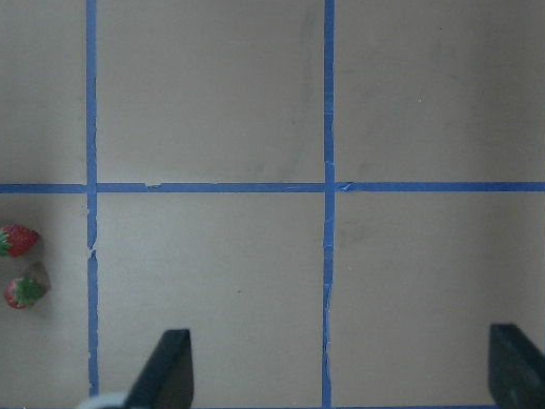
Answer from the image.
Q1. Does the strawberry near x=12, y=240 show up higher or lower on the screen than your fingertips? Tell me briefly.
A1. The strawberry near x=12, y=240 is higher in the 2D image.

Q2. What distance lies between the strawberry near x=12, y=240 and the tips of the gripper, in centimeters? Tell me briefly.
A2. Approximately 43.2 centimetres.

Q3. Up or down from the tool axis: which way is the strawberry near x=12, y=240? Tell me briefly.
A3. Move down.

